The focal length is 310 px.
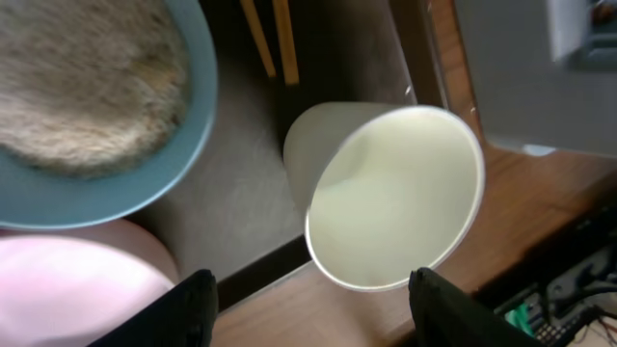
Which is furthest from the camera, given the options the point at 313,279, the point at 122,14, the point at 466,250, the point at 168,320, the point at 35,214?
the point at 466,250

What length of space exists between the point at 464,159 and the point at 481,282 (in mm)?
215

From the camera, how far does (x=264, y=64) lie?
165 millimetres

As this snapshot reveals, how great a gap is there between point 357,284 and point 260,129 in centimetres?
9.8

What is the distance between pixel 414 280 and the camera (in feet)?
0.301

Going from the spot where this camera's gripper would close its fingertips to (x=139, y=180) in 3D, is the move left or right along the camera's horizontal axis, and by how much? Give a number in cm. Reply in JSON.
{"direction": "left", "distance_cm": 7.8}

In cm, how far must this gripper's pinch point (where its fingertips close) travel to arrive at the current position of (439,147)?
8.2

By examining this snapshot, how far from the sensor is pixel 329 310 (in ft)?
0.795

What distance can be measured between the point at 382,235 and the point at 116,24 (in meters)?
0.159

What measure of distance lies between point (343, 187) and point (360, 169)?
0.59 inches

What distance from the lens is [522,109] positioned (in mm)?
186

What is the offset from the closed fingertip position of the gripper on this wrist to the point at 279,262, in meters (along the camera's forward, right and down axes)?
(0.115, -0.020, 0.026)

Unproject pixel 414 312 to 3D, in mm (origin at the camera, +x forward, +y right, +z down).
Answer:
(92, 30, 41)

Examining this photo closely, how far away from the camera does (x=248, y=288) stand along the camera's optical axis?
8.23 inches

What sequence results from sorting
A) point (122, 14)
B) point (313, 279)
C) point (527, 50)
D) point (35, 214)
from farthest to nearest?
point (313, 279), point (527, 50), point (122, 14), point (35, 214)

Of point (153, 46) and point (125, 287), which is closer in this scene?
point (153, 46)

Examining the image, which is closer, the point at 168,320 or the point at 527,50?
the point at 168,320

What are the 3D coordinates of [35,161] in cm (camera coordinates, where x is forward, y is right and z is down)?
(13.8, -12.3, -0.6)

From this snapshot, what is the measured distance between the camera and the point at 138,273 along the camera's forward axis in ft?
0.592

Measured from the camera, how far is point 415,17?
179 mm

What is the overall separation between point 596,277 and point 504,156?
16.2cm

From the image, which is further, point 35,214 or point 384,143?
point 384,143

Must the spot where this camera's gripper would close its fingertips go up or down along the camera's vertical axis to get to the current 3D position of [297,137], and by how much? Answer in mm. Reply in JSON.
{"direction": "up", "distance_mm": 52}

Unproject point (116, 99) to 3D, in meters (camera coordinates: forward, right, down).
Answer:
(0.144, -0.091, -0.035)

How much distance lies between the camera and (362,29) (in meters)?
0.174

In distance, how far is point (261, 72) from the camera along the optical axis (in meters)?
0.167

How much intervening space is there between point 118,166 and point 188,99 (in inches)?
1.83
